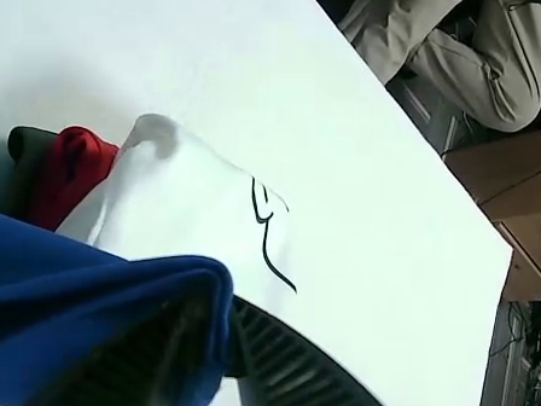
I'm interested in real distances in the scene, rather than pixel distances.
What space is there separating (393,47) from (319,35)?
3.397 ft

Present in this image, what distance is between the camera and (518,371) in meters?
2.009

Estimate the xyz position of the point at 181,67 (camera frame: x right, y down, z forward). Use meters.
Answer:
(-0.050, -0.076, 0.309)

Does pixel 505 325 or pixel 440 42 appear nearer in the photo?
pixel 440 42

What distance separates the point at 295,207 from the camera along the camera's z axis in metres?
0.356

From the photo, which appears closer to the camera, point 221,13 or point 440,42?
point 221,13

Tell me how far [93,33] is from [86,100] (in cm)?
3.6

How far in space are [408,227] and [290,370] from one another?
0.354m

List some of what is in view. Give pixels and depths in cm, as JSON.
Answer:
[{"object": "white shirt", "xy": [199, 215], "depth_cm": 21.9}, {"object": "red shirt", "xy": [79, 160], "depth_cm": 20.7}]

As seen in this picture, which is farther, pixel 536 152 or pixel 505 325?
pixel 505 325

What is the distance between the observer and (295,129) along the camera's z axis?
0.366 meters

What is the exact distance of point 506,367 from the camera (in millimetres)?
1951

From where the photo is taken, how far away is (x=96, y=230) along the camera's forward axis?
0.186 metres

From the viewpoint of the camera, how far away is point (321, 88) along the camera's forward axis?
0.391 metres

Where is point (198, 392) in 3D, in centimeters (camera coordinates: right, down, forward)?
(-1.7, 4.3, 12.3)

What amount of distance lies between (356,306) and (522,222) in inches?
51.28

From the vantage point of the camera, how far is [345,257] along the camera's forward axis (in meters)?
0.383

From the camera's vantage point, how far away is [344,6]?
1.518m
